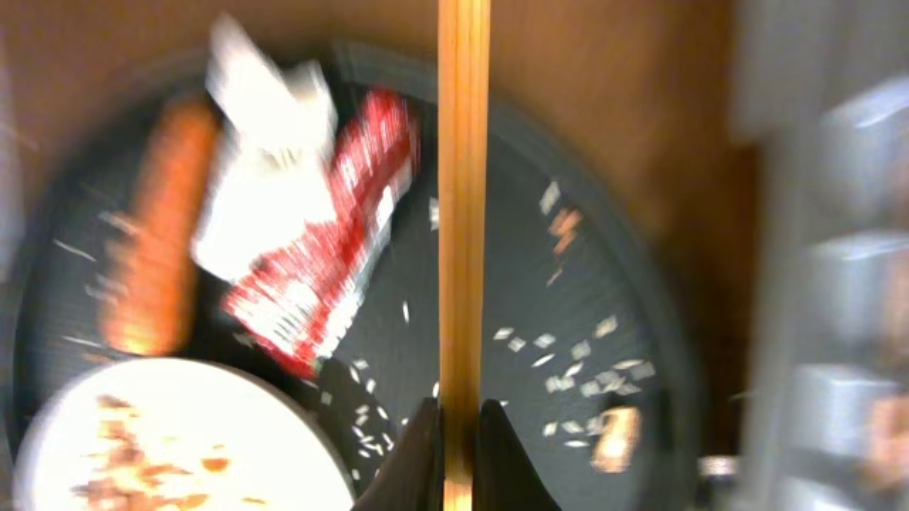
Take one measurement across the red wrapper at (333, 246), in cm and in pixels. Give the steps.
True size ≈ 12.9 cm
Edge pixels: (262, 347), (416, 129)
Size in pixels = √((416 − 262)² + (347 − 129)²) = 267 px
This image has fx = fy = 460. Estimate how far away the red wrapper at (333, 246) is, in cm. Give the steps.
Distance from the camera = focal length × true size ÷ size in pixels = 460 × 12.9 ÷ 267 = 22.2 cm
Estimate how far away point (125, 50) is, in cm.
22.7
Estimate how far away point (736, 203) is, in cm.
19.5
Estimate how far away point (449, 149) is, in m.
0.075
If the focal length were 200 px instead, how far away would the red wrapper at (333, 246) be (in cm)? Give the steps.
Distance from the camera = focal length × true size ÷ size in pixels = 200 × 12.9 ÷ 267 = 9.7 cm
